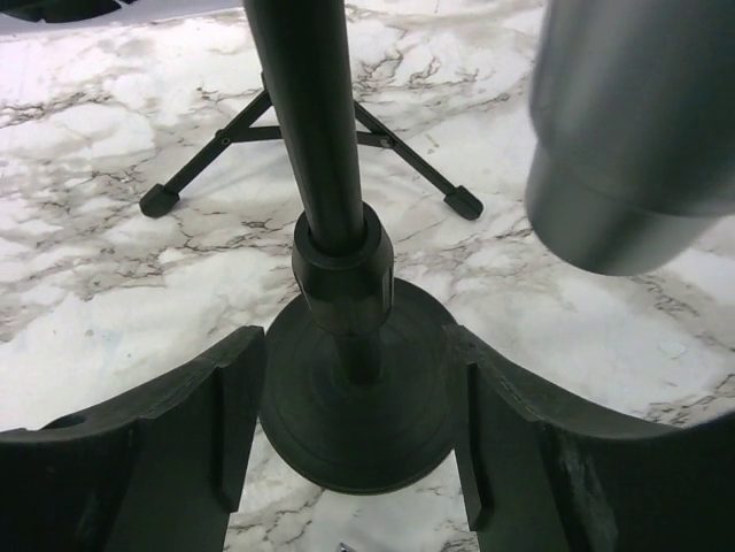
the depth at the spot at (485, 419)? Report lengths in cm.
9.7 centimeters
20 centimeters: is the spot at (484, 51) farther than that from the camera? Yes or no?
Yes
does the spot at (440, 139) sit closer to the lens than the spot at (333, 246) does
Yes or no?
No
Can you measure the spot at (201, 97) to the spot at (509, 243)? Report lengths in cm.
23.3 centimeters
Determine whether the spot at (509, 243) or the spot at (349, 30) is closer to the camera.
The spot at (509, 243)
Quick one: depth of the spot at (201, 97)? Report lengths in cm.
31.6 centimeters
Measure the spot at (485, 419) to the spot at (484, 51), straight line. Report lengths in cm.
30.9 centimeters
